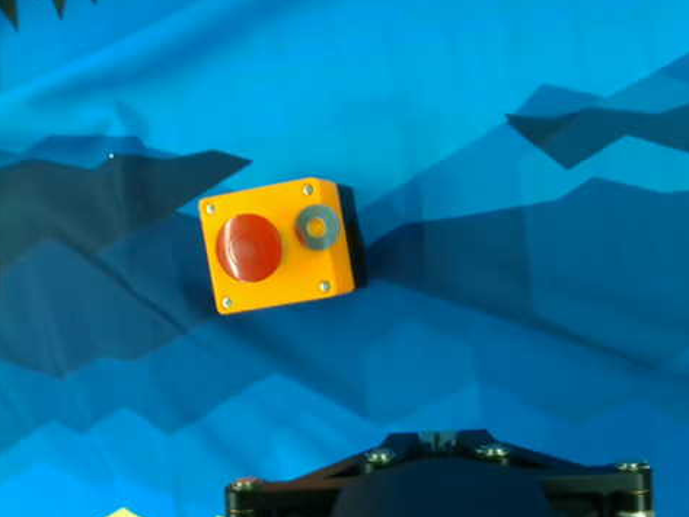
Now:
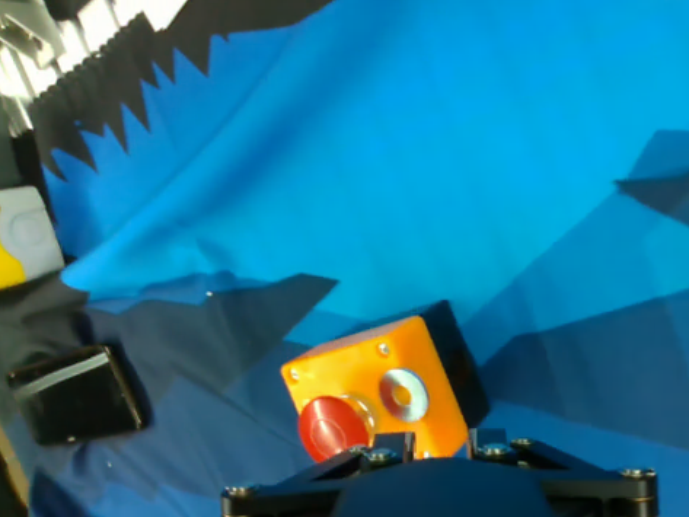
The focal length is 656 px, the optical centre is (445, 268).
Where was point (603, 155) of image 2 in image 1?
[503, 94]
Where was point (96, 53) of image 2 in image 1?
out of view
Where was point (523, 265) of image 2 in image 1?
[424, 169]
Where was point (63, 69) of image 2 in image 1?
out of view
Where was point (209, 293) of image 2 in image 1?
[111, 155]
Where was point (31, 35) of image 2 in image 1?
out of view
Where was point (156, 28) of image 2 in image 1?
out of view
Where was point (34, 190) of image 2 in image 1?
out of view
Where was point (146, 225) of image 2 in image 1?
[73, 73]
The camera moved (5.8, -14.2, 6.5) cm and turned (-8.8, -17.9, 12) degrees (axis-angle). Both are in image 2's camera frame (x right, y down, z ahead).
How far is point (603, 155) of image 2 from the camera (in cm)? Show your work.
In image 1: (503, 94)
Lens distortion: small
Without the rotation = (503, 94) rotated by (8.8, 17.9, -12) degrees = (676, -70)
Parallax in y = -70 - 155 = -225 px
Pixels from centre = -70 - 268 = -338 px
Depth = (focal length * move down - pixels from centre * move ahead) / parallax = (656 * (-14.2) - (-338) * 6.5) / (-225) = (-9315.2 - (-2197)) / (-225) = -7118.2 / (-225) = 31.6 cm
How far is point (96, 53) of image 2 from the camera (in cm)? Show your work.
In image 1: out of view, so can't triangulate
Depth ~ 45.7 cm
